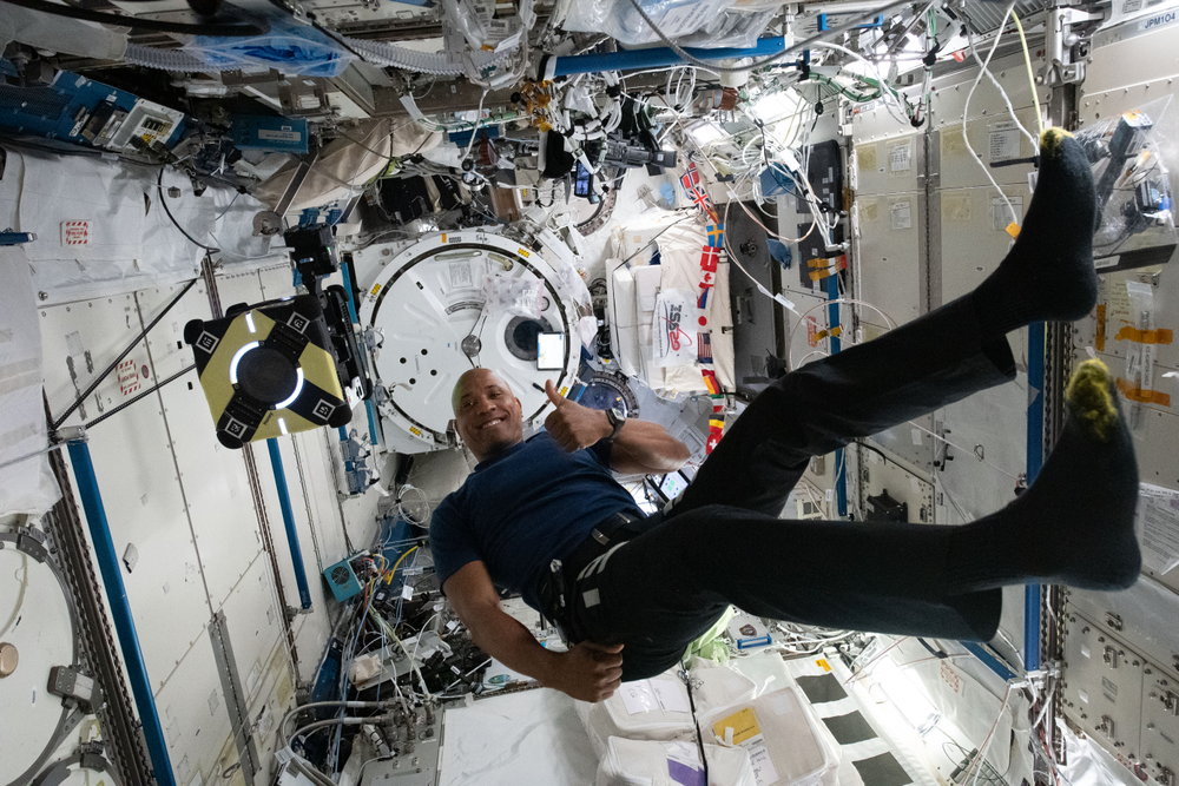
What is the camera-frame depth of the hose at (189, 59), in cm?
176.4
